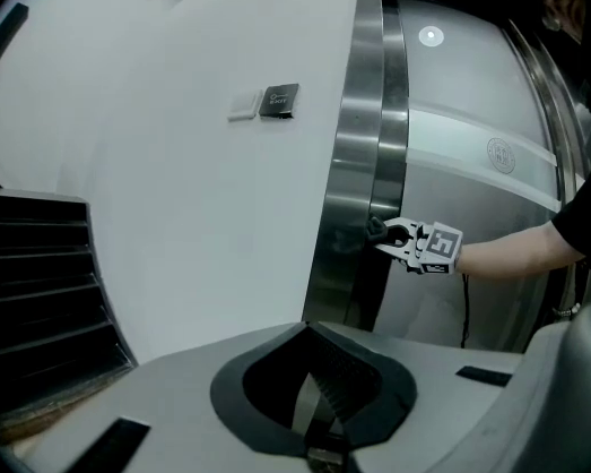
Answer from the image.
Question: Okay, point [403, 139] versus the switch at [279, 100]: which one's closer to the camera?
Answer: the switch at [279, 100]

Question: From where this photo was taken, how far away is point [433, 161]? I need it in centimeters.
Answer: 36.6 cm

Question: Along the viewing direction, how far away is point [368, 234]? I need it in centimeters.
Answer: 33.4 cm

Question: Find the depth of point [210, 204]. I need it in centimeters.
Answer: 39.0 cm

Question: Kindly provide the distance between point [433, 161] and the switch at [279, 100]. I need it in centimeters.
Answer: 43.6 cm

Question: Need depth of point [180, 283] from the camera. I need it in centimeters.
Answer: 43.5 cm

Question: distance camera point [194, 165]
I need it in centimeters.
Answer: 41.5 cm

